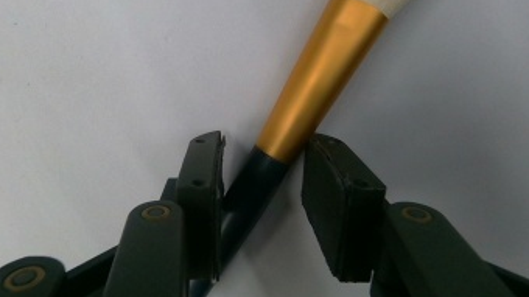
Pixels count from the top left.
Would the gold ferrule mostly fit inside a crop of the image's left half? Return JSON.
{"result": "no"}
Would a gripper entering from the right border of the photo reach the gold ferrule sooner than one entering from the left border? Return JSON.
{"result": "yes"}
